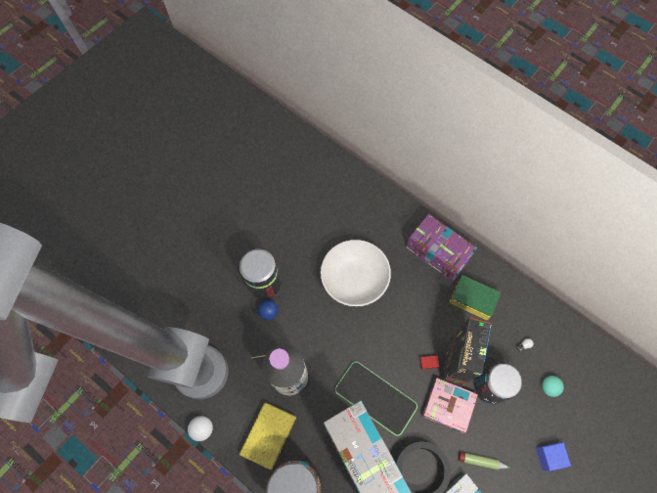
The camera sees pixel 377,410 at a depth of 1026 mm.
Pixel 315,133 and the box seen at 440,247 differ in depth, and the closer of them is the box seen at 440,247.
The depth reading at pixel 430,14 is 2359 mm.
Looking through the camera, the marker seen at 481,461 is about 980 mm away.
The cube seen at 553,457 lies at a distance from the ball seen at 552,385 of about 127 mm.
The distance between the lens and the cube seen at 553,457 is 957 mm.
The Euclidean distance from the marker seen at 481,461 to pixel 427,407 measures 135 mm.
